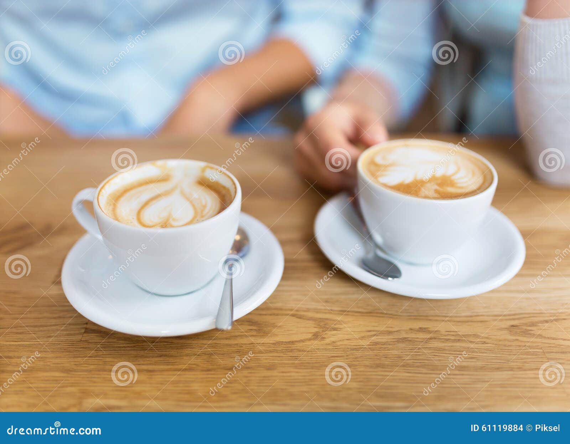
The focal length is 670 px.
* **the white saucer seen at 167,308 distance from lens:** 18.6 inches
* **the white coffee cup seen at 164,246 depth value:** 17.8 inches
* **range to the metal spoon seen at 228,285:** 18.3 inches
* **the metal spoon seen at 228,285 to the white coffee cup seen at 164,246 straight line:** 2.1 inches
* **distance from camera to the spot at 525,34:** 24.1 inches
